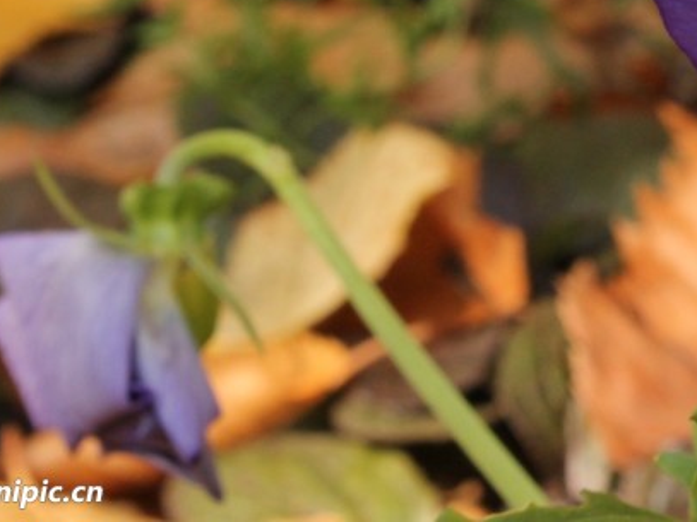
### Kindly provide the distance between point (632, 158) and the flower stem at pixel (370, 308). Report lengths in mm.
Around 114 millimeters

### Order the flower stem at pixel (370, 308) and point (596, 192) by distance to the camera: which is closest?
The flower stem at pixel (370, 308)

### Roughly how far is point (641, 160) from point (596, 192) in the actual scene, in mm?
Around 8 millimeters

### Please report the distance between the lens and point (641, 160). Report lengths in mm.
Around 372 millimeters

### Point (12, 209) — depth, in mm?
Around 351 millimeters

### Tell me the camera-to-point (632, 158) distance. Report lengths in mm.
Around 373 millimeters

